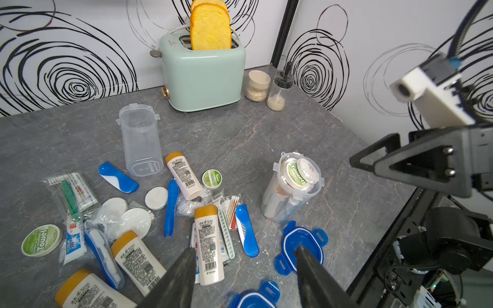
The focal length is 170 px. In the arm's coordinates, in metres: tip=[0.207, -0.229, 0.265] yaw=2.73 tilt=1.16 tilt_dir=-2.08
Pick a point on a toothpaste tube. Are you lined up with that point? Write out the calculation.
Toothpaste tube: at (76, 242)
Where the gripper would land if it went straight down: (211, 288)
Gap right in the picture ~ -0.221 m
Gap up in the picture ~ 0.053 m
Picture right, in the arm's axes = (cos(yaw), sin(yaw)) = (cos(2.73), sin(2.73)) = (-0.916, 0.400)
Picture up, in the arm's axes = (-sin(yaw), cos(yaw)) = (-0.400, -0.916)
Move = gap right * picture right + gap up * picture up = -0.221 * (-0.916, 0.400) + 0.053 * (-0.400, -0.916) = (0.181, -0.137) m
New position = tip + move = (0.207, -0.229) + (0.181, -0.137) = (0.388, -0.366) m
Distance to move = sqrt(0.181**2 + (-0.137)**2) = 0.227 m
Lined up (within 0.02 m)? 0.227 >= 0.02, so no
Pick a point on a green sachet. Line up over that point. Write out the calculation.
Green sachet: at (69, 196)
Where the gripper would land if it went straight down: (211, 288)
Gap right in the picture ~ -0.269 m
Gap up in the picture ~ 0.125 m
Picture right, in the arm's axes = (cos(yaw), sin(yaw)) = (cos(2.73), sin(2.73)) = (-0.916, 0.400)
Picture up, in the arm's axes = (-sin(yaw), cos(yaw)) = (-0.400, -0.916)
Move = gap right * picture right + gap up * picture up = -0.269 * (-0.916, 0.400) + 0.125 * (-0.400, -0.916) = (0.196, -0.222) m
New position = tip + move = (0.207, -0.229) + (0.196, -0.222) = (0.403, -0.451) m
Distance to move = sqrt(0.196**2 + (-0.222)**2) = 0.296 m
Lined up before moving (within 0.02 m)? 0.296 >= 0.02, so no
